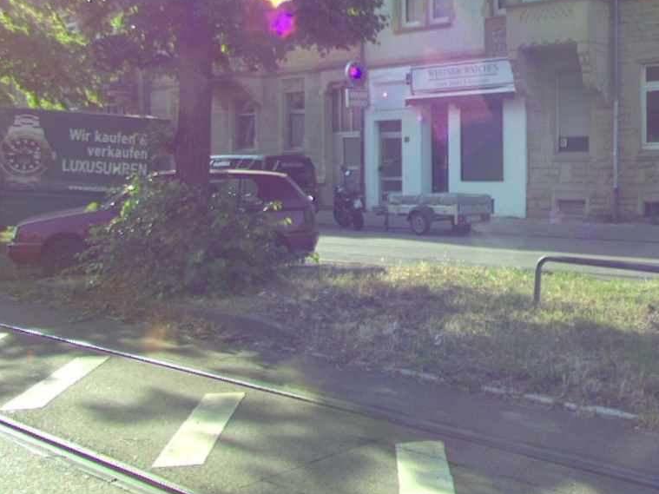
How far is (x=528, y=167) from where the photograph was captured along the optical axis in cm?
2121

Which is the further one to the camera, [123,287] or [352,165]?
[352,165]

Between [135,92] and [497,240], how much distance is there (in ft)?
69.0

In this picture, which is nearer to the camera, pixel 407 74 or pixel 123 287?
pixel 123 287

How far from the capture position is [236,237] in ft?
30.8

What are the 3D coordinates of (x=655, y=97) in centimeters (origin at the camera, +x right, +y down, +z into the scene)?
(820, -363, 2066)

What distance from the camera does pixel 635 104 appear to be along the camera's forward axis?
18883 millimetres

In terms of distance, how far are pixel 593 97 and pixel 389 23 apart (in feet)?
33.7

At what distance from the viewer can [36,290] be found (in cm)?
1077

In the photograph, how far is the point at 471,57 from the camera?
73.3 feet

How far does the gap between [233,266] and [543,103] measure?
44.9 ft

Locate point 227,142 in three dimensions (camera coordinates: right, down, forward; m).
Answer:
(-3.42, -3.52, 30.76)

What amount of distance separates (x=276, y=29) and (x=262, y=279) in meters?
2.70

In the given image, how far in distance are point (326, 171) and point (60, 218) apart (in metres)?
15.7

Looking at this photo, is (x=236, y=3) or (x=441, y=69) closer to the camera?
(x=236, y=3)

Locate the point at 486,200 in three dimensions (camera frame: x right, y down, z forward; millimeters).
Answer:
(3444, -972, 18763)

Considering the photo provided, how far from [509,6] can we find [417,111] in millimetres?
4744

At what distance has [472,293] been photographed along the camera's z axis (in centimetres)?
852

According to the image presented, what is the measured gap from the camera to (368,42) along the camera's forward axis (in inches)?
430

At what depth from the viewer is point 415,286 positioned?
29.5 feet

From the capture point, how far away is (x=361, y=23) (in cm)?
1000

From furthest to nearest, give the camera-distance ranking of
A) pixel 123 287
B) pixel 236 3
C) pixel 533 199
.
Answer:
pixel 533 199
pixel 123 287
pixel 236 3

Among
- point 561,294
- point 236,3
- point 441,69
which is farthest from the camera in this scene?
point 441,69
